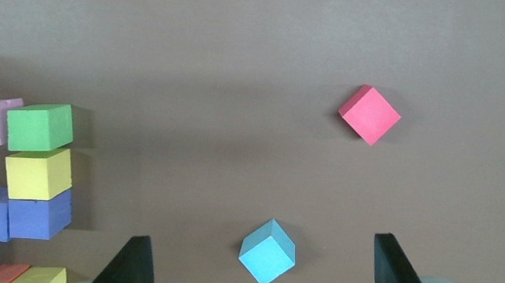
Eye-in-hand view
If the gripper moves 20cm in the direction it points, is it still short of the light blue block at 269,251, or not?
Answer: Yes
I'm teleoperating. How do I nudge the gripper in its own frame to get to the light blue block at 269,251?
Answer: 1.5cm to the left / 20.1cm down / 36.4cm forward
